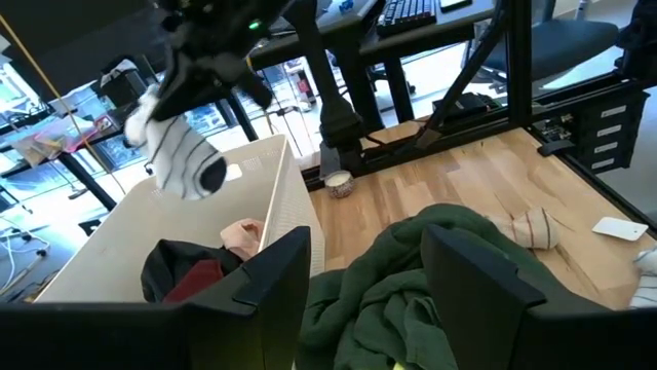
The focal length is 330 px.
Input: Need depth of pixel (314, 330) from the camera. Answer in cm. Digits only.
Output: 35.9
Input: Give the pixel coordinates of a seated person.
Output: not found
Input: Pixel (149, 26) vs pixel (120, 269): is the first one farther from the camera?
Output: yep
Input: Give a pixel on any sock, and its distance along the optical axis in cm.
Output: (181, 163), 36.6 centimetres
